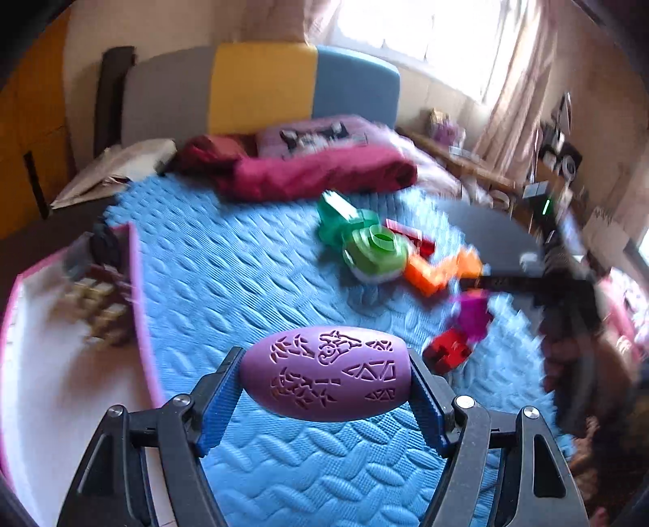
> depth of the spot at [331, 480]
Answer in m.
roughly 0.120 m
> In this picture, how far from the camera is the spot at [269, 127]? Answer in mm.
roughly 744 mm
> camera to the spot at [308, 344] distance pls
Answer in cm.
roughly 10.1 cm
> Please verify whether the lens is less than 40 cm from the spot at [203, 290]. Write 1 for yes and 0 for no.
1
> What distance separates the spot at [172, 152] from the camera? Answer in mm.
roughly 568 mm
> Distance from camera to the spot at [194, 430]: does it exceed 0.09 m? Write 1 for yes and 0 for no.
0
